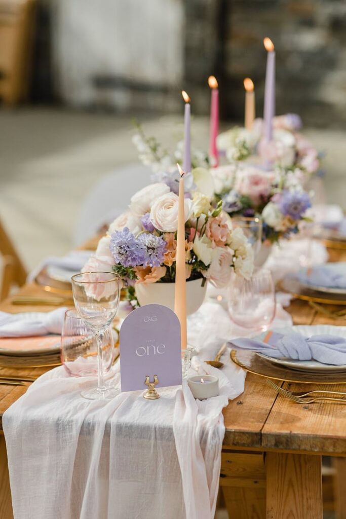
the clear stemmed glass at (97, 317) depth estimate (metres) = 1.88
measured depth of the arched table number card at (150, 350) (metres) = 1.86
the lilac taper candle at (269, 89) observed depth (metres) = 2.62
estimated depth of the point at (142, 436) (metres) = 1.80
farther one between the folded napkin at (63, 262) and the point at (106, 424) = folded napkin at (63, 262)
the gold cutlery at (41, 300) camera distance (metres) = 2.42
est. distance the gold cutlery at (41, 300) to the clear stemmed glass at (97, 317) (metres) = 0.57
